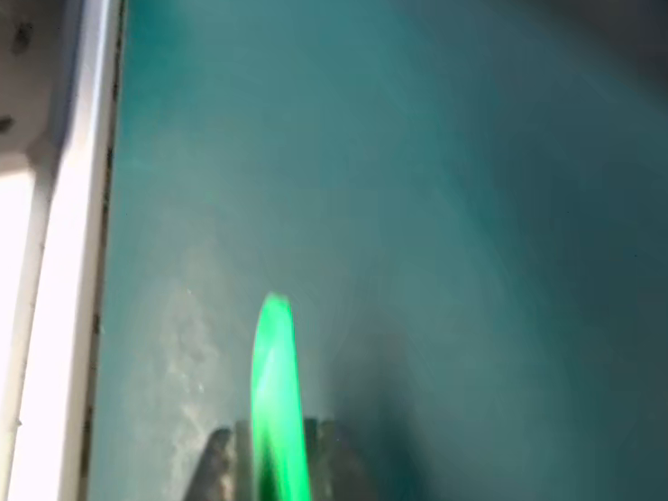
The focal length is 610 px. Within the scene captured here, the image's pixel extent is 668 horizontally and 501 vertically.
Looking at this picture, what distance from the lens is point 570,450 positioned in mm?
140

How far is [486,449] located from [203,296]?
0.236ft

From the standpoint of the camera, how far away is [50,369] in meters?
0.149

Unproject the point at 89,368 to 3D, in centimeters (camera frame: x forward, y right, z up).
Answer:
(15.2, -6.2, -2.7)

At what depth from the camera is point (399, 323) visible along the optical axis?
152mm

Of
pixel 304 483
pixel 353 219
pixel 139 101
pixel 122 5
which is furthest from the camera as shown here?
pixel 122 5

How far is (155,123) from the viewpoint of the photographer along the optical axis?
18.1 cm

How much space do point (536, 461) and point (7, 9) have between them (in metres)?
0.198

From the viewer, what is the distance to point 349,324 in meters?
0.152

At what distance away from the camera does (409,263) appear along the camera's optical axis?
0.519ft

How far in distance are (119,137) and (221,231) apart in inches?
1.86

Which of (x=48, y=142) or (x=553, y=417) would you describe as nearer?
(x=553, y=417)

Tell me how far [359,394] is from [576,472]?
0.146 feet

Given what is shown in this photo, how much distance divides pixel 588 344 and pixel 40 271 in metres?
0.137

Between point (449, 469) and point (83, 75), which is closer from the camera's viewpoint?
point (449, 469)

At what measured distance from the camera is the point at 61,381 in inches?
5.84

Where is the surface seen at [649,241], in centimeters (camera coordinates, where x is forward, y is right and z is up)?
(15.8, 7.4, 0.4)

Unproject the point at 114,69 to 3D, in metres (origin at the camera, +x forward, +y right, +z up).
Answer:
(0.193, -0.075, 0.058)

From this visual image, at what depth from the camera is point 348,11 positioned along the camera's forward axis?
19.6 centimetres

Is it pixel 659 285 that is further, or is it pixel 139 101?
pixel 139 101

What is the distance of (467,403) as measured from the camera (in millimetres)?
144

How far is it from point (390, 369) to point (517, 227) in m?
0.047

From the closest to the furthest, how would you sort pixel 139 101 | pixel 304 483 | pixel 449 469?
1. pixel 304 483
2. pixel 449 469
3. pixel 139 101
